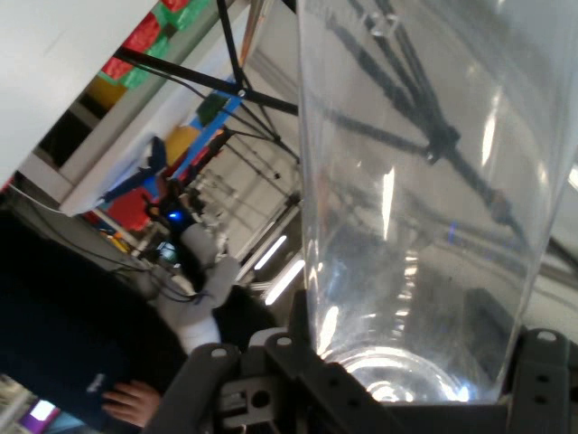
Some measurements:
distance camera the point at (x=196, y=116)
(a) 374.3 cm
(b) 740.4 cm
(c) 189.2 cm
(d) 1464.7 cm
c
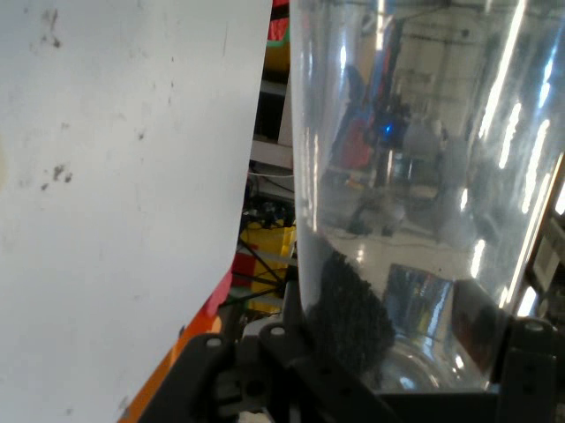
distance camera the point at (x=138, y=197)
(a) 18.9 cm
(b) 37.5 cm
b
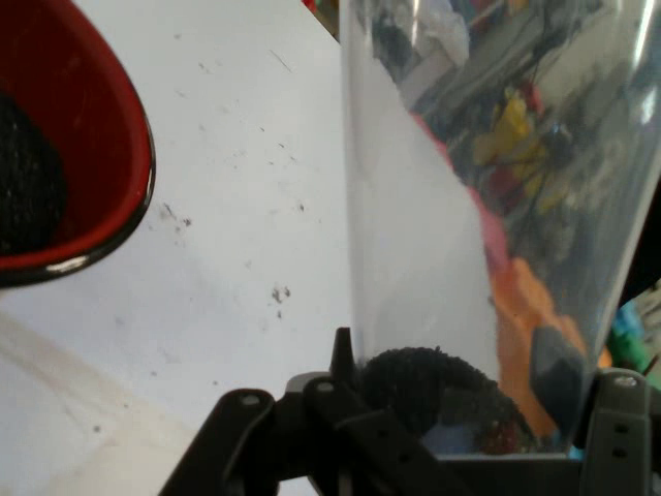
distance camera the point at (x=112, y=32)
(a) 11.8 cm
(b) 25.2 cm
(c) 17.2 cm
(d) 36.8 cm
d
